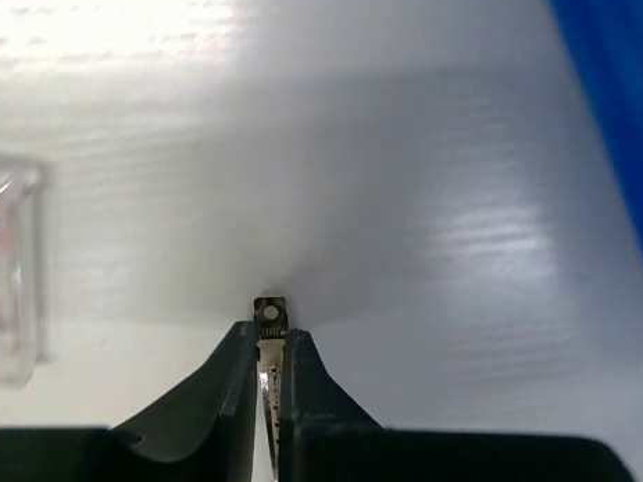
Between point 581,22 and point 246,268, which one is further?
point 246,268

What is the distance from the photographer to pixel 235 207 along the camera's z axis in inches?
5.44

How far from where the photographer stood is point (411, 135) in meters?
0.13

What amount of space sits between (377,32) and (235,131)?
0.04 metres

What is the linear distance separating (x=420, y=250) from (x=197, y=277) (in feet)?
0.20

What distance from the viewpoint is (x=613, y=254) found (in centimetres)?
14.8

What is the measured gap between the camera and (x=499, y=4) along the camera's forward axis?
122 mm

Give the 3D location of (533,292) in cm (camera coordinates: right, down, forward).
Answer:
(5.8, 1.4, 15.2)

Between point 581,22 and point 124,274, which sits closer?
point 581,22

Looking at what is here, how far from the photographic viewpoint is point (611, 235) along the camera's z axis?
0.15 meters

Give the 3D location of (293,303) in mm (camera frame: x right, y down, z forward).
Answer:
(-8, 17, 151)

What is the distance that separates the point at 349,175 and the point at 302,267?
0.091 feet

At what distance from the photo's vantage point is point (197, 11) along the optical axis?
0.391 feet

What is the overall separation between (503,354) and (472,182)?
0.181ft

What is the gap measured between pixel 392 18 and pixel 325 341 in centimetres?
8.5

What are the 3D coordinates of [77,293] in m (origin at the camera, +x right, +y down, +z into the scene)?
(-0.068, 0.015, 0.146)

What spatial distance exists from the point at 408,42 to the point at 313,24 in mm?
21

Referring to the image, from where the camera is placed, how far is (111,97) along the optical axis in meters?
0.12

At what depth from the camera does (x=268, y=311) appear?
0.15 metres

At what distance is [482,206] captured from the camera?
14.1cm

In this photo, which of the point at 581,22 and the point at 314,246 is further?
the point at 314,246
